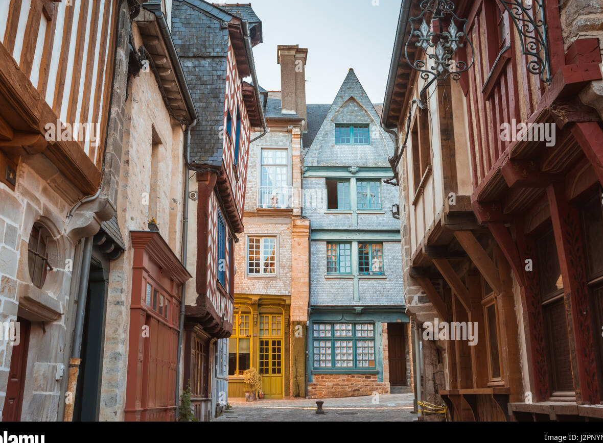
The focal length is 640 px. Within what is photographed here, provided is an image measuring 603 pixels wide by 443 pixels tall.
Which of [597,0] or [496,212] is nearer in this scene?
[597,0]

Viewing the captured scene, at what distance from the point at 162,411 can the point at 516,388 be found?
4906 millimetres

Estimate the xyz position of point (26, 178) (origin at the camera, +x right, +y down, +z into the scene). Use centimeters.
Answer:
(-201, -32, 467)

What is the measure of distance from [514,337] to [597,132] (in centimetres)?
324

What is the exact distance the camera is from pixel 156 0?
9.50 m

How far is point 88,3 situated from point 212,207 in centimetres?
654

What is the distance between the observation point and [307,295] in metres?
21.5

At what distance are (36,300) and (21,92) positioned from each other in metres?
1.63

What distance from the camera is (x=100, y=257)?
7.10 meters

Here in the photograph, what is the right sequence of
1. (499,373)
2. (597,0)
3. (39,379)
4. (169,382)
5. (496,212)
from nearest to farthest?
(597,0)
(39,379)
(496,212)
(499,373)
(169,382)

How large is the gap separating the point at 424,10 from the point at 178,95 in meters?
5.18

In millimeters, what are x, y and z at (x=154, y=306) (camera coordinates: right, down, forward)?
(-1996, 1152, 8655)

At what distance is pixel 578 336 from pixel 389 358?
19.2 meters

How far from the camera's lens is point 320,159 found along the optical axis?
75.9 feet

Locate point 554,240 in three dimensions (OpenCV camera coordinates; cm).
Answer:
(232, 17, 588)

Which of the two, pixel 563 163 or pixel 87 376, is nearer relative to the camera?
pixel 563 163

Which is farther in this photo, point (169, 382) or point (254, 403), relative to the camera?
point (254, 403)

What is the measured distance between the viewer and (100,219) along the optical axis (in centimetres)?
597

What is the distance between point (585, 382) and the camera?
472 centimetres

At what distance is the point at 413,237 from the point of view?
33.7ft

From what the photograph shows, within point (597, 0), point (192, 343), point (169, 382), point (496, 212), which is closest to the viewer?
point (597, 0)

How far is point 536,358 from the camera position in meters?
6.06

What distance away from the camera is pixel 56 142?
15.4 ft
